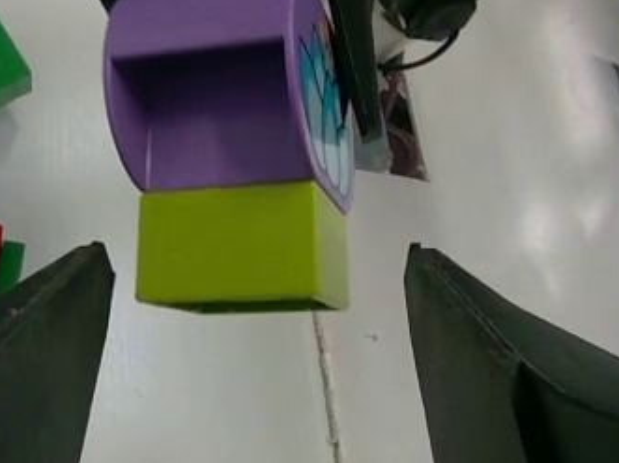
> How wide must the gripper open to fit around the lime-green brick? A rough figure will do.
Approximately 21 millimeters
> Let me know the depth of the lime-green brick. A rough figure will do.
Approximately 121 millimeters
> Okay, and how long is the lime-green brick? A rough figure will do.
Approximately 38 millimeters
